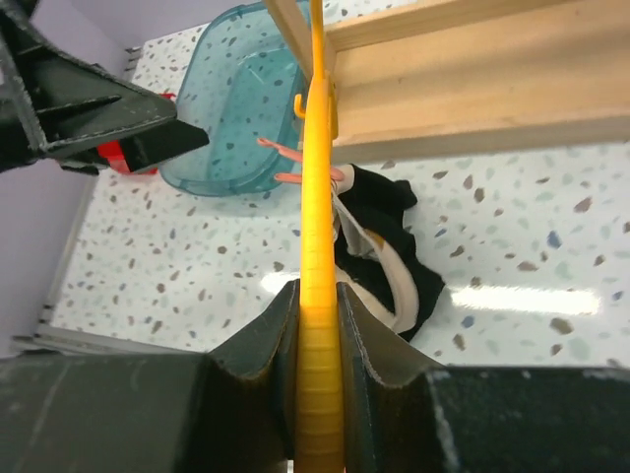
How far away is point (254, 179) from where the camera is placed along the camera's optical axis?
1.831ft

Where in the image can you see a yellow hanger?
(317, 187)

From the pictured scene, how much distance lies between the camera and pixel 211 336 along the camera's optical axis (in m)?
0.600

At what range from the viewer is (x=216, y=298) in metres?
0.620

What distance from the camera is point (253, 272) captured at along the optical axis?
0.607 m

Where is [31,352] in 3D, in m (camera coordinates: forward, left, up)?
(0.751, 0.573, -0.216)

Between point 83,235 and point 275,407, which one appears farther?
point 83,235

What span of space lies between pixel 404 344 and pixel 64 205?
0.990m

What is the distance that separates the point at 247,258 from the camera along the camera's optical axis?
620mm

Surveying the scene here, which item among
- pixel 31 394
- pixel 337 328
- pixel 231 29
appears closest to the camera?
pixel 31 394

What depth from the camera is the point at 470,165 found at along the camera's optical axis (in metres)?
0.521

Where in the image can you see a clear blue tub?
[236, 107]

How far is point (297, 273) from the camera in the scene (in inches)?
22.61

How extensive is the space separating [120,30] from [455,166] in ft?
2.930

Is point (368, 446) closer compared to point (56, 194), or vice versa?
point (368, 446)

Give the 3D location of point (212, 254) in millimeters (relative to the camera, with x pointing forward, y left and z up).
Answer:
(651, 186, -21)

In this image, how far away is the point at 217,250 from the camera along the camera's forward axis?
0.649m

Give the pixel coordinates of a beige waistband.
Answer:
[399,261]

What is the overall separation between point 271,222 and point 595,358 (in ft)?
1.500

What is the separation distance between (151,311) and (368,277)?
0.408 meters
